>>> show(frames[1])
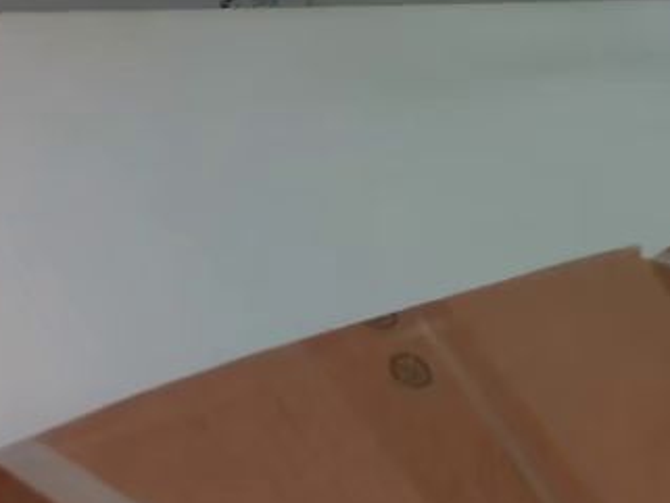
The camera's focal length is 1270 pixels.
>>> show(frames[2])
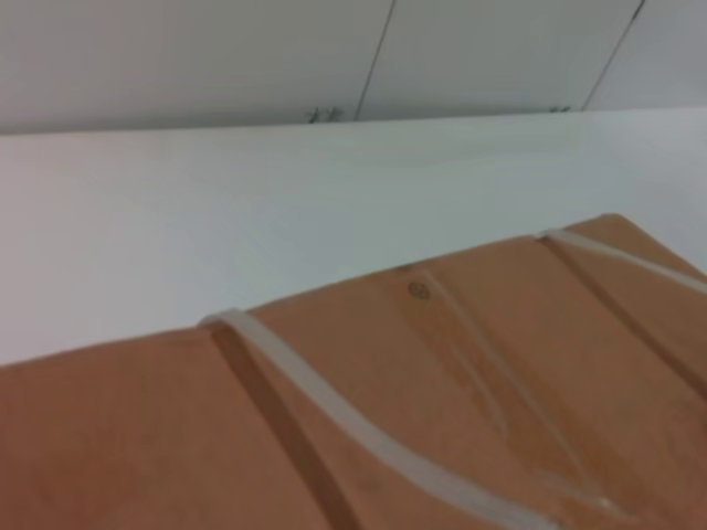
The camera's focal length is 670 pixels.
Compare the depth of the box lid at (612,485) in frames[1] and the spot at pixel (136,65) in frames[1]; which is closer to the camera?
Of the box lid at (612,485) in frames[1] and the spot at pixel (136,65) in frames[1], the shallower in depth is the box lid at (612,485) in frames[1].
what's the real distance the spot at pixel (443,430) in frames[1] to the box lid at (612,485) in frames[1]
Measured in 3D, the distance from the spot at pixel (443,430) in frames[1] to the box lid at (612,485) in frames[1] is 61 mm.
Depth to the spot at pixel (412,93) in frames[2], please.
The distance between the camera and the spot at pixel (412,93) in frames[2] comes out to 756 mm.
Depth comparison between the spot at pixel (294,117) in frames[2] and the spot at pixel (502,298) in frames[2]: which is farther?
Measured from the camera, the farther of the spot at pixel (294,117) in frames[2] and the spot at pixel (502,298) in frames[2] is the spot at pixel (294,117) in frames[2].
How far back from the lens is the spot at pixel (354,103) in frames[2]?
Measured from the camera, the spot at pixel (354,103) in frames[2] is 724 mm away.
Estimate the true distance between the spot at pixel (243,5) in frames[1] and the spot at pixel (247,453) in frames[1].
The segment joining the spot at pixel (243,5) in frames[1] and the spot at pixel (247,453) in frames[1] has a length of 381 mm.
